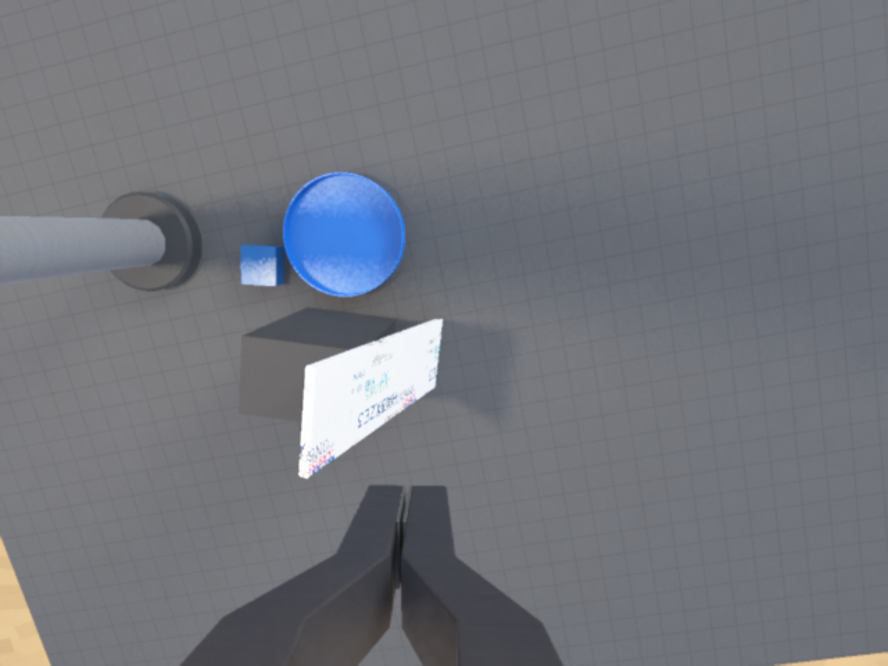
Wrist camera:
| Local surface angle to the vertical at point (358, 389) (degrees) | 15° |
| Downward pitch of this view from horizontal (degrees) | 78° |
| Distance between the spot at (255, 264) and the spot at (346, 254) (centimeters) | 8.1 centimeters |
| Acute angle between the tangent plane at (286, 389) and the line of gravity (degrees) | 90° |
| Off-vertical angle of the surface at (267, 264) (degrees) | 90° |
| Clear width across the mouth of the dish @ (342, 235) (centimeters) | 10.6 centimeters |
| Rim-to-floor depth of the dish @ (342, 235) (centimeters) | 1.3 centimeters |
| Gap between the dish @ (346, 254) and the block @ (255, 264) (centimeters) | 0.8 centimeters |
